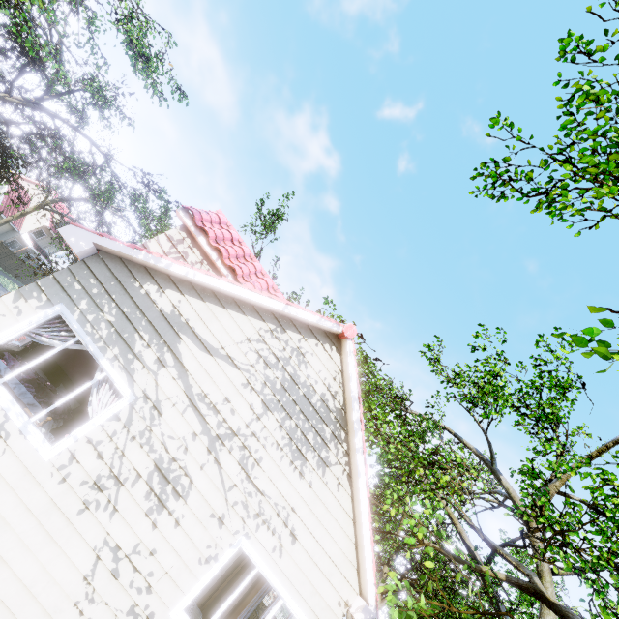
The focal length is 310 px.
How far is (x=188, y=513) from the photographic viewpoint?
516cm

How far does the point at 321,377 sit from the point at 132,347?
3.67 m

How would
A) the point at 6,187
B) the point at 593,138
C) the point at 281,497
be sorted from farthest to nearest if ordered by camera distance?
the point at 6,187 > the point at 593,138 > the point at 281,497

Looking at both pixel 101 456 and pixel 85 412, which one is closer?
pixel 101 456

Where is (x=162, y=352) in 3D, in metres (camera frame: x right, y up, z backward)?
(-2.65, -0.77, -5.56)

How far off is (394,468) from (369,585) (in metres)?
3.66

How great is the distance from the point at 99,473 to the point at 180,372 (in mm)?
1863

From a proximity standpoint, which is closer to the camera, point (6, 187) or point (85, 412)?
point (85, 412)

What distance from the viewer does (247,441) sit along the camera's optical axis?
5773 mm

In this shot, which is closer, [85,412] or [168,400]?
[168,400]

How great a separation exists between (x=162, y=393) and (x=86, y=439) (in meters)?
1.23

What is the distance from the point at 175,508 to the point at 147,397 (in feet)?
6.11

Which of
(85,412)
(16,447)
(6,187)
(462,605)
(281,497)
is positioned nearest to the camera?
(16,447)

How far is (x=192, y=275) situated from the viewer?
582 centimetres

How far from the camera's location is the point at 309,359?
6645 mm

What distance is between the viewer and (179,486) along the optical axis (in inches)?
205

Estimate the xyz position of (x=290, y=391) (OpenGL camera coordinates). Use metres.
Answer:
(-0.39, -1.67, -6.32)

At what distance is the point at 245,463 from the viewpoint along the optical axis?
18.6ft

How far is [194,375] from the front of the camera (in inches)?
223

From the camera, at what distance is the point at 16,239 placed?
39531 millimetres

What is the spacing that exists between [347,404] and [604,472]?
22.5 feet

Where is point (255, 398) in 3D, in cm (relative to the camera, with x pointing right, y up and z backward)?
(-104, -174, -602)

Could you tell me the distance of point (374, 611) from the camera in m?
5.71
